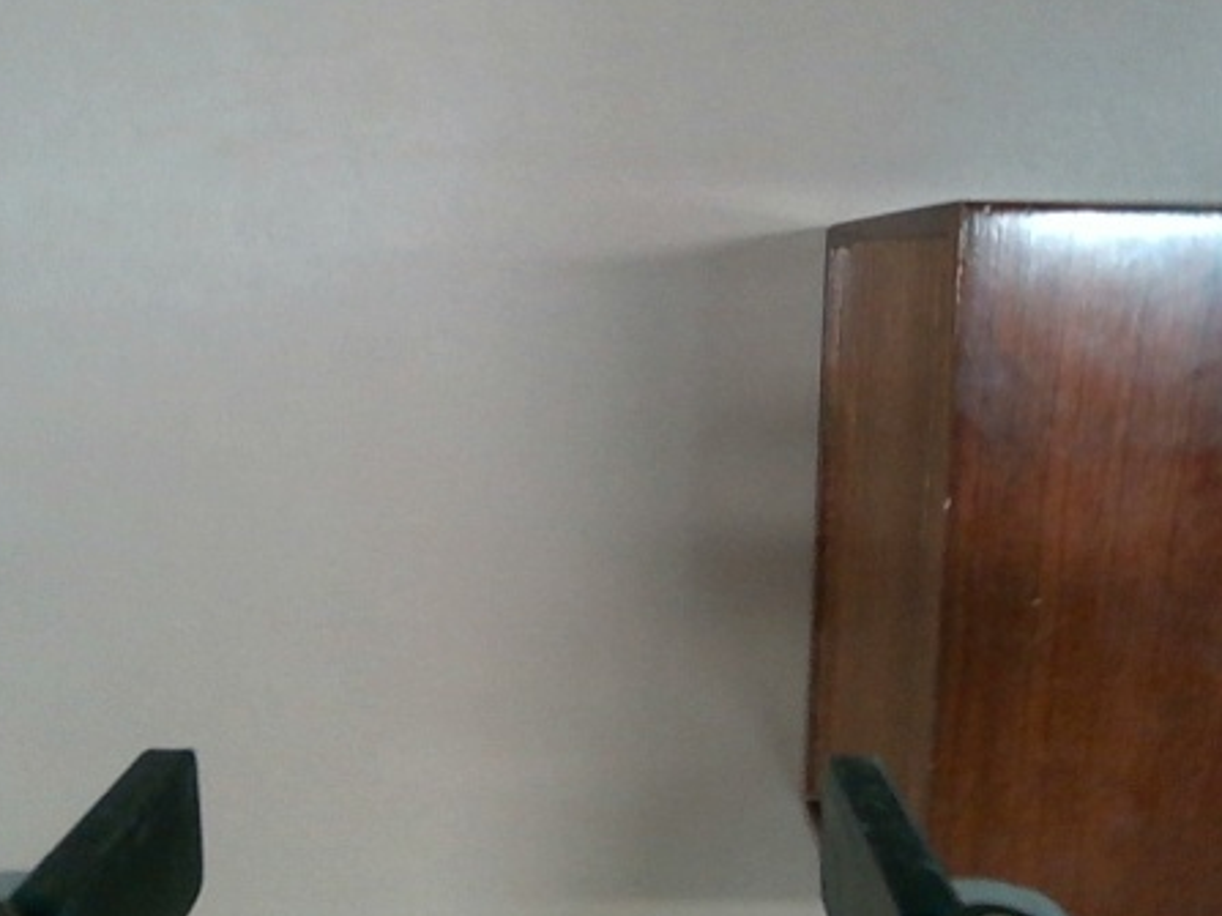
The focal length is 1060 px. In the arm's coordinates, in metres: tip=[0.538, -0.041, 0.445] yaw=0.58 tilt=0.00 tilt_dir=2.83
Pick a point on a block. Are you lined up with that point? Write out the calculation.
Block: at (1130, 616)
Spot straight below the gripper: (562, 450)
Offset right in the image ~ 0.223 m
Offset up in the image ~ -0.043 m
Image right, in the arm's axes = (cos(yaw), sin(yaw)) = (cos(0.58), sin(0.58)) = (0.836, 0.548)
Image up, in the arm's axes = (-sin(yaw), cos(yaw)) = (-0.548, 0.836)
Move = offset right * image right + offset up * image up = 0.223 * (0.836, 0.548) + (-0.043) * (-0.548, 0.836) = (0.210, 0.086) m
New position = tip + move = (0.538, -0.041) + (0.210, 0.086) = (0.748, 0.045) m
Length of the move = sqrt(0.210**2 + 0.086**2) = 0.227 m
Lined up (within 0.02 m)? 0.227 >= 0.02, so no
